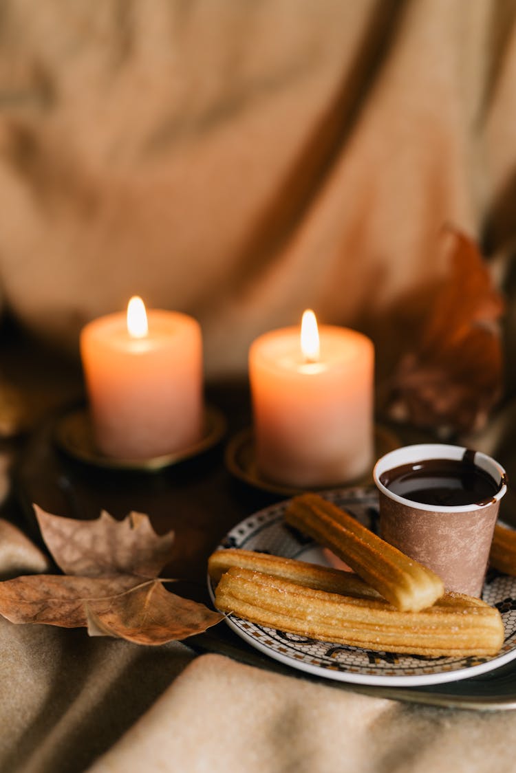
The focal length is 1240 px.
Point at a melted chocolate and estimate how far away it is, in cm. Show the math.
Position in the image: (442, 482)
Opposite edges: (380, 479), (501, 484)
Size in the image = √((501 - 380)² + (484 - 479)²) = 121 px
Actual size ≈ 5.6 cm
Distance = focal length × actual size / size in the image = 1240 × 5.6 / 121 = 57.4 cm
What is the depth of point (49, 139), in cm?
81.2
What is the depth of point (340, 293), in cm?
81.5
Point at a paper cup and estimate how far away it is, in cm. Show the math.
Position in the image: (441, 523)
Opposite edges: (404, 448), (479, 594)
Size in the image = √((479 - 404)² + (594 - 448)²) = 164 px
Actual size ≈ 7.4 cm
Distance = focal length × actual size / size in the image = 1240 × 7.4 / 164 = 56.0 cm
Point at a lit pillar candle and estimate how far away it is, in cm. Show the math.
Position in the image: (312, 404)
Opposite edges: (311, 312), (314, 485)
Size in the image = √((314 - 311)² + (485 - 312)²) = 173 px
Actual size ≈ 9.5 cm
Distance = focal length × actual size / size in the image = 1240 × 9.5 / 173 = 68.1 cm
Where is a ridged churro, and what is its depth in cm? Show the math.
Position in the image: (361, 617)
Opposite edges: (217, 594), (503, 638)
Size in the image = √((503 - 217)² + (638 - 594)²) = 289 px
Actual size ≈ 12.7 cm
Distance = focal length × actual size / size in the image = 1240 × 12.7 / 289 = 54.5 cm
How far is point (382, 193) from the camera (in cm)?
78.5
